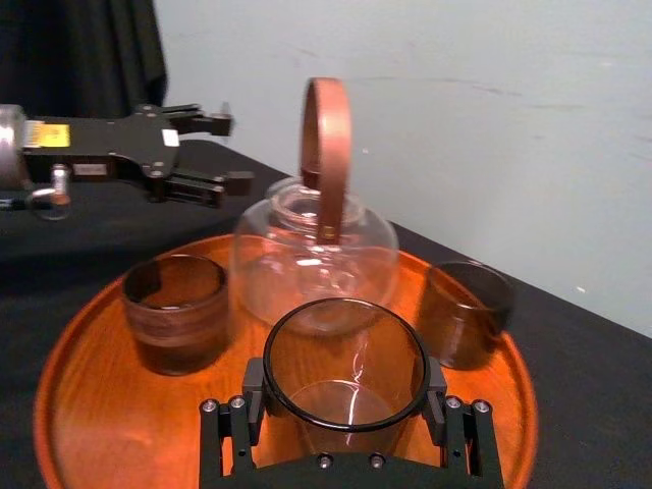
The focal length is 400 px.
<question>Find the tray and give the pixel.</question>
<answer>(92, 406)</answer>
